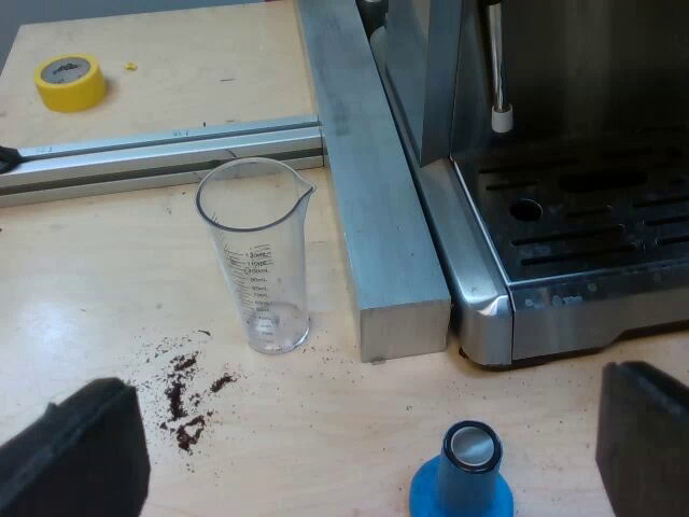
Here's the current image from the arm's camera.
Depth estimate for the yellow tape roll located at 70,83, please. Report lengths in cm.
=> 54.8 centimetres.
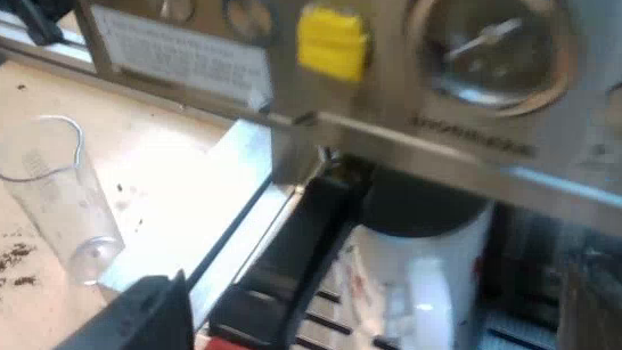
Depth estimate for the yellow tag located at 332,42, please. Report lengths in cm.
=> 20.1 centimetres.
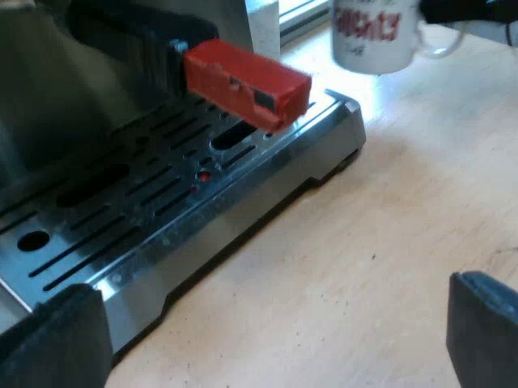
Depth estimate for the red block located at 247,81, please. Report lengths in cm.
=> 16.7 centimetres.
